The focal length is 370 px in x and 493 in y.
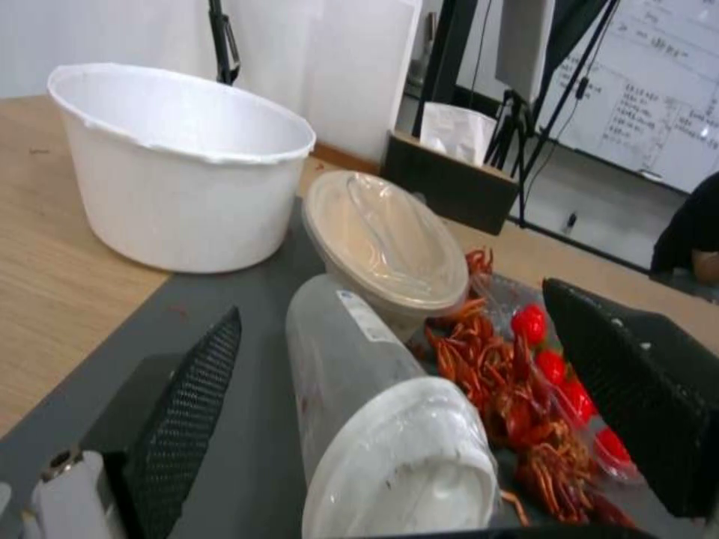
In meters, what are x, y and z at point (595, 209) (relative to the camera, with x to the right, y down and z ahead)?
(1.816, -0.363, 2.773)

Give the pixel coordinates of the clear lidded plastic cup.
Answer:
(374, 403)

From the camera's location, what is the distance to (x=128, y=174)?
278 mm

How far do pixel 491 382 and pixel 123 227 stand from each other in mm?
315

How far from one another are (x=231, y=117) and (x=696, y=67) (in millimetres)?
2897

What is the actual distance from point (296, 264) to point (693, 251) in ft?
7.25

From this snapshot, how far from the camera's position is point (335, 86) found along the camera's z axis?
706mm

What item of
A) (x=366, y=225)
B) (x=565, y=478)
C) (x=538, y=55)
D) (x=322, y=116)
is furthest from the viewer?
(x=538, y=55)

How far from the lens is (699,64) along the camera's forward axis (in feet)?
7.14

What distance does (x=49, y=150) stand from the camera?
1.404 feet

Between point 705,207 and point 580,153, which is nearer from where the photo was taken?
point 705,207

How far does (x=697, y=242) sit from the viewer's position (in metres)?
1.76

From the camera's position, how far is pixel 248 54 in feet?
2.44

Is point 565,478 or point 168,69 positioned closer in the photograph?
point 565,478

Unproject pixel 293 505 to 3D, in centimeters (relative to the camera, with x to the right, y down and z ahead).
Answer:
(-3.5, 9.4, 19.5)

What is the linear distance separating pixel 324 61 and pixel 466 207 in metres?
0.34

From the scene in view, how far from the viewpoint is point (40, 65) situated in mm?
796

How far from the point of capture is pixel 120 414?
76 mm
